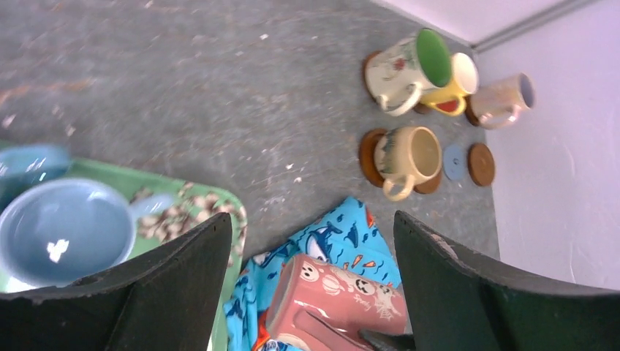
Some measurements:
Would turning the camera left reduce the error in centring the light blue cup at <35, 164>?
yes

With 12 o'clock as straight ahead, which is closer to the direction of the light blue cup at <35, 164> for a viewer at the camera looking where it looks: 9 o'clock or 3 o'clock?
9 o'clock

